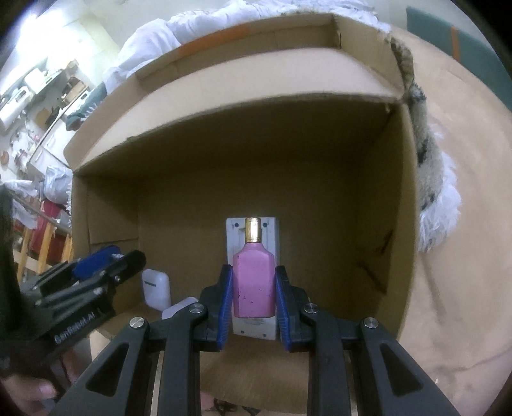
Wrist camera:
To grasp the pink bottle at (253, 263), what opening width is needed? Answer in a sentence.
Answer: The estimated width of the pink bottle at (253, 263) is 2.3 centimeters.
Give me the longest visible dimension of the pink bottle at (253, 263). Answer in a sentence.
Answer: Measured along its longest side, the pink bottle at (253, 263) is about 5.9 centimeters.
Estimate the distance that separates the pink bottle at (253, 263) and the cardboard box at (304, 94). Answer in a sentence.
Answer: The 3D distance between the pink bottle at (253, 263) and the cardboard box at (304, 94) comes to 9.0 centimeters.
